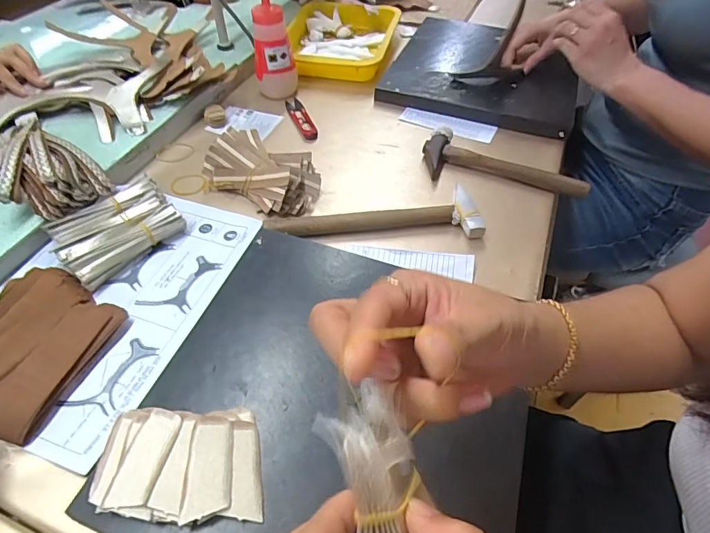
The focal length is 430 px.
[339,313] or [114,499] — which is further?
[114,499]

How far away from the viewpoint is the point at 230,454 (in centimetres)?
32.1

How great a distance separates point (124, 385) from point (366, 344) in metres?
0.322

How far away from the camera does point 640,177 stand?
0.643 meters

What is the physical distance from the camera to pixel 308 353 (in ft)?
1.270

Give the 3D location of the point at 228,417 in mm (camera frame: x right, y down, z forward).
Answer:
(-99, 119, 339)

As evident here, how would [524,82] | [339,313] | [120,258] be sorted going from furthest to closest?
[524,82] > [120,258] > [339,313]

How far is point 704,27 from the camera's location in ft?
1.636

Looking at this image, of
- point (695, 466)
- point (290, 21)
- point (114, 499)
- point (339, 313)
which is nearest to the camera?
point (339, 313)

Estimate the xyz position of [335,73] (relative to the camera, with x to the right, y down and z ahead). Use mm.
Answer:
(-33, -322, 718)

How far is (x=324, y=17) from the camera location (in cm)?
83.0

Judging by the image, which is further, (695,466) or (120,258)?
(120,258)

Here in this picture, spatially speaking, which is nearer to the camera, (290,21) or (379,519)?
(379,519)

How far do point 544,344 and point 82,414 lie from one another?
0.375m

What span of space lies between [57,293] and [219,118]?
34.4 cm

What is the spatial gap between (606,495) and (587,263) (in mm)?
442

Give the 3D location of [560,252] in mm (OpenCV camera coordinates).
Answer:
(332, -23, 697)

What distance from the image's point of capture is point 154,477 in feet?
0.995

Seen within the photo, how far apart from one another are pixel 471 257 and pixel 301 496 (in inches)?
11.40

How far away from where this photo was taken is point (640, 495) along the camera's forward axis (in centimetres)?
34.1

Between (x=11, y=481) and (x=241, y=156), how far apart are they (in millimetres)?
389

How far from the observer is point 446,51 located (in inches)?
29.26

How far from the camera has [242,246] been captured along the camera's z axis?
0.490 m
